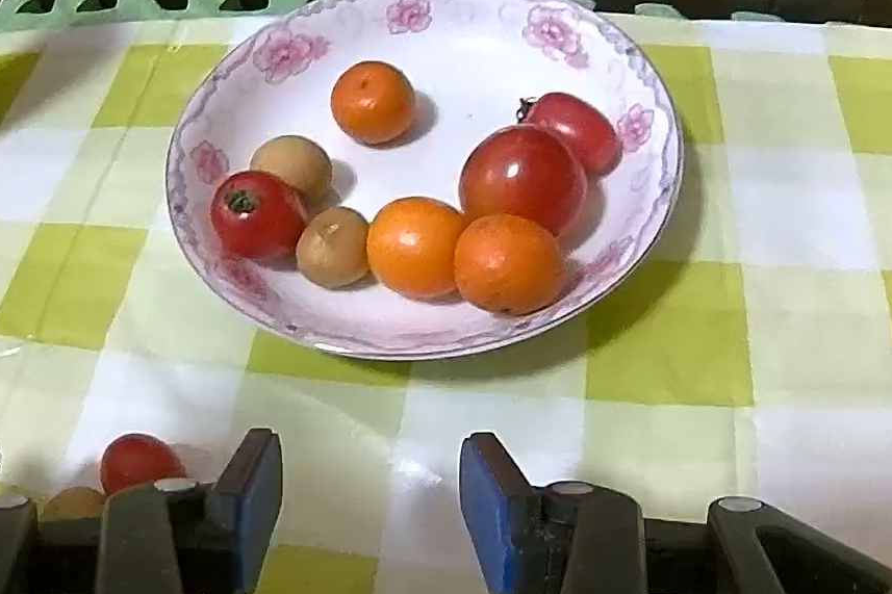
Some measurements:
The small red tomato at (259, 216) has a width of 3.1 cm.
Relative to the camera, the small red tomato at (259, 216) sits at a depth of 24.7 cm.
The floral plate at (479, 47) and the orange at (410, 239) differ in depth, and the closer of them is the orange.
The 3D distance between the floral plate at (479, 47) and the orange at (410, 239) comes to 11.9 cm.
